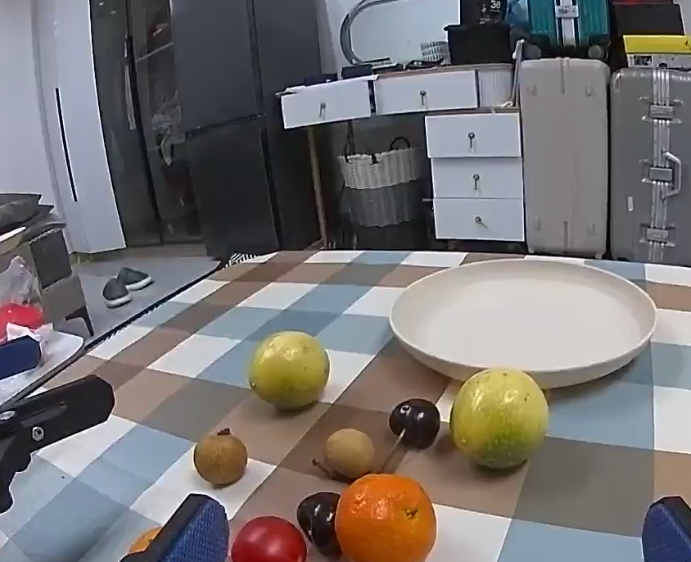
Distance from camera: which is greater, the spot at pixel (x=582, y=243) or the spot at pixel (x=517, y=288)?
spot at pixel (x=582, y=243)
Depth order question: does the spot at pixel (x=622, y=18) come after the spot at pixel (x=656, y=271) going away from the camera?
Yes
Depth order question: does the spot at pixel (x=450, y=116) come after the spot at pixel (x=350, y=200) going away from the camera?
No
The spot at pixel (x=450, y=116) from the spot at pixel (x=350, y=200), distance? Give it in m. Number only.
0.56
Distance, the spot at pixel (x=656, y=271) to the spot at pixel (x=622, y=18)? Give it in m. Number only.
1.45
